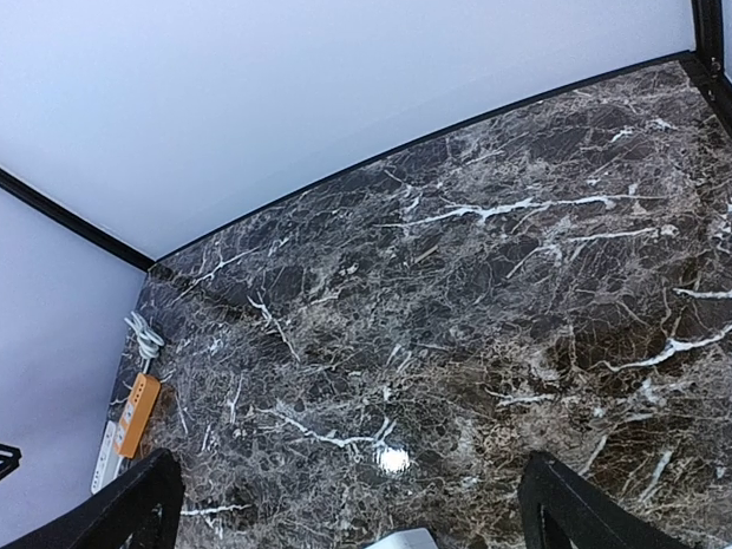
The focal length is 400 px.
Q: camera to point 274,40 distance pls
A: Somewhere near 0.428 m.
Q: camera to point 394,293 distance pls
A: Somewhere near 0.433 m.
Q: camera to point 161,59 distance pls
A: Somewhere near 0.448 m.
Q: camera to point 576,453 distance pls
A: Somewhere near 0.258 m.
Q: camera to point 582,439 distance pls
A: Somewhere near 0.261 m.
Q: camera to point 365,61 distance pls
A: Somewhere near 0.450 m.
